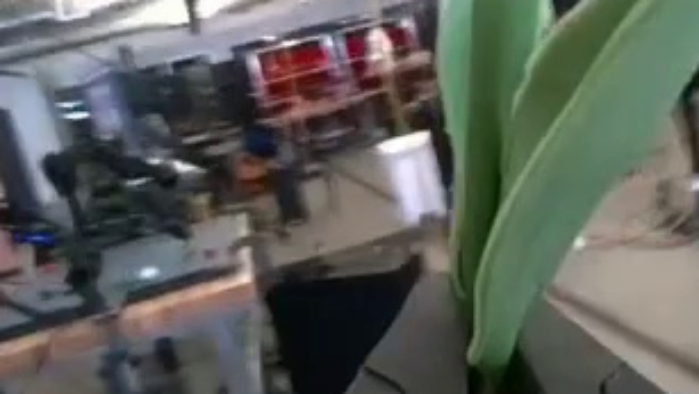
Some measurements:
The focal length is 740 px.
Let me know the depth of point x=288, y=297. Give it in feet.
The camera is 9.2 feet from point x=288, y=297.
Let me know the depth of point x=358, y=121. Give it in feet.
The camera is 17.8 feet from point x=358, y=121.
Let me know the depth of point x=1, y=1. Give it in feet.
The camera is 16.5 feet from point x=1, y=1.
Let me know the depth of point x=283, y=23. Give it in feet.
The camera is 17.4 feet from point x=283, y=23.
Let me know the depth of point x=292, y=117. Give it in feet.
The camera is 17.6 feet from point x=292, y=117.
